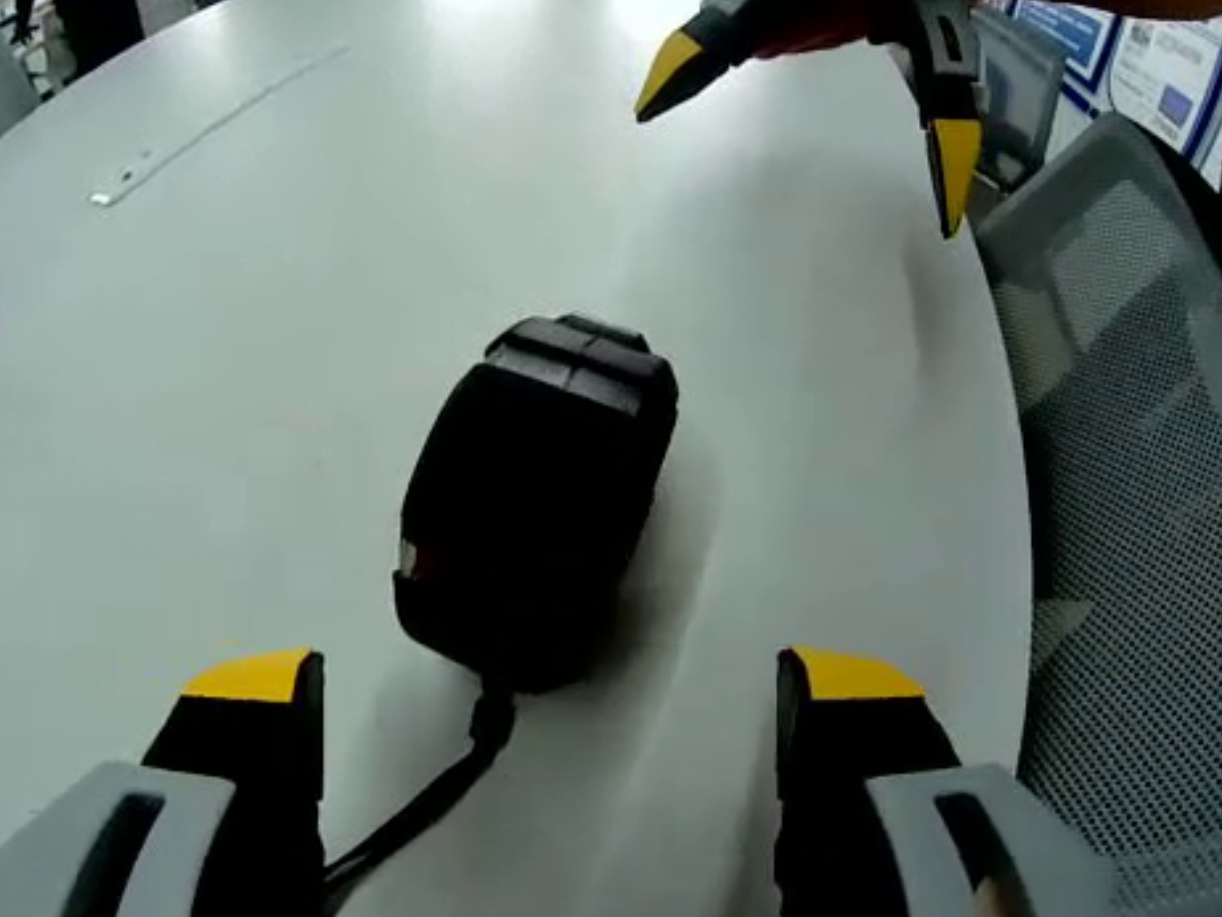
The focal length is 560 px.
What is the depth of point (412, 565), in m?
0.10
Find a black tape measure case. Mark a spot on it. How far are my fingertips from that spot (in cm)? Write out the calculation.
Where the fingertips would meet: at (586, 658), depth ≈ 11.6 cm
Black tape measure case: at (547, 443), depth ≈ 10.2 cm
Ahead = object depth − fingertip depth = 10.2 − 11.6 = -1.4 cm
Right of the fingertips ≈ -0.8 cm
Down from the fingertips ≈ -5.0 cm
Straight-line distance = √(ahead² + right² + down²) = √((-1.4)² + (-0.8)² + (-5.0)²) = 5.3 cm
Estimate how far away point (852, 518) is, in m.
0.19
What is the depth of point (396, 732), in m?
0.14
